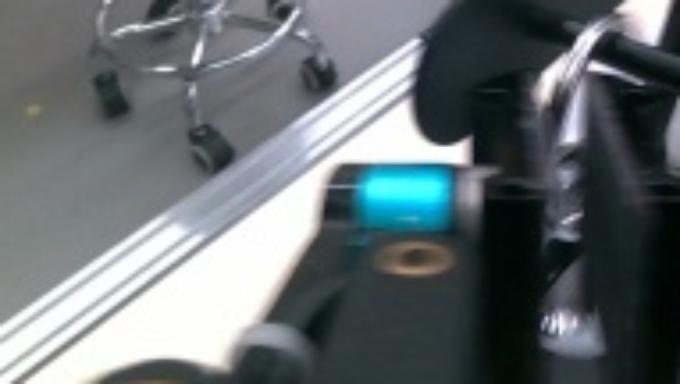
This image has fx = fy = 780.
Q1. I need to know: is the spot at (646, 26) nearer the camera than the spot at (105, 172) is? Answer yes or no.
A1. Yes

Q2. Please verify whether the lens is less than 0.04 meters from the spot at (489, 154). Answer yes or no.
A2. No

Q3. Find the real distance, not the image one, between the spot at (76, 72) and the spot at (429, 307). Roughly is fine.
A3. 1.41 meters

